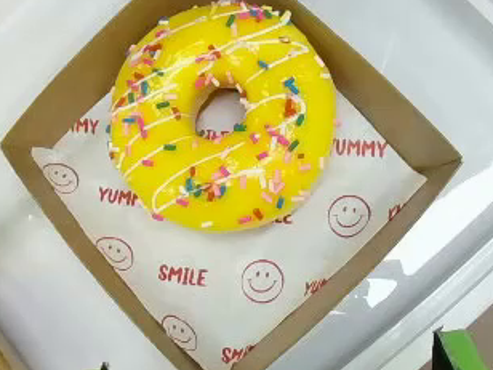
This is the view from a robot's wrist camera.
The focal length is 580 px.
The yellow donut measures 3.4 inches across.
Judging by eye, the yellow donut is 8.3 inches from the camera.
